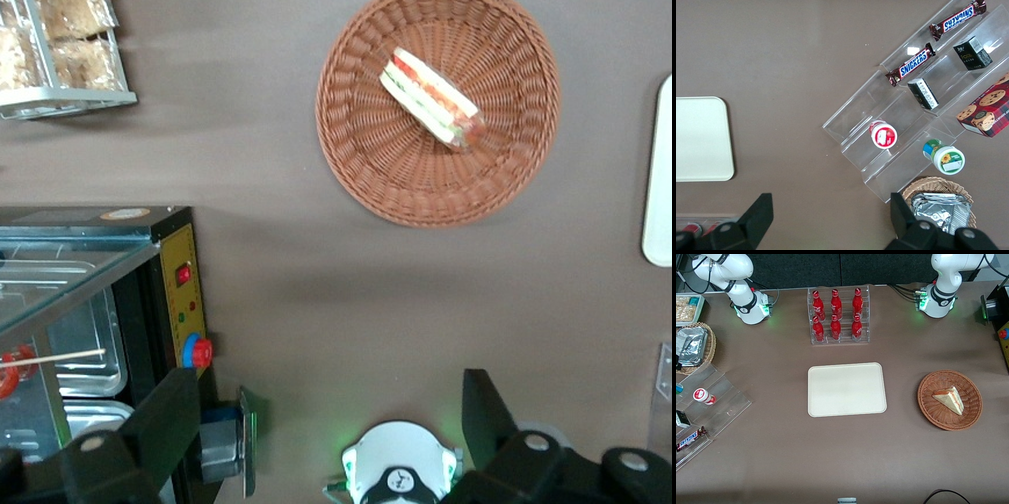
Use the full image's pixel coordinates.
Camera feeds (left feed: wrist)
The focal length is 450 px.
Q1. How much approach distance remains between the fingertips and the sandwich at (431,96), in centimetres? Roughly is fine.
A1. About 37 cm

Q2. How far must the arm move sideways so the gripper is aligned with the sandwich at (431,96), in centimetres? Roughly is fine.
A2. Right by 9 cm

